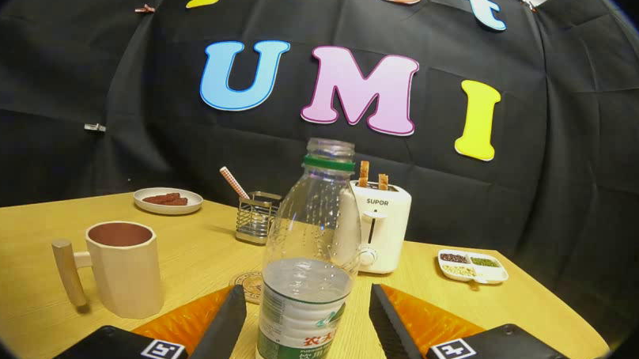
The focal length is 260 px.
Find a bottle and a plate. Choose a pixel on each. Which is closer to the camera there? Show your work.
Bottle: pixel (314, 239), depth ≈ 14.6 cm
Plate: pixel (166, 209), depth ≈ 55.4 cm
Compare the depths: 14.6 < 55.4
Closer: bottle
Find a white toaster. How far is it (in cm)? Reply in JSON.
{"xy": [384, 205], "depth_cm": 38.7}
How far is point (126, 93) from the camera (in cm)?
84.7
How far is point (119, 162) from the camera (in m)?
0.876
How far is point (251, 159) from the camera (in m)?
0.798
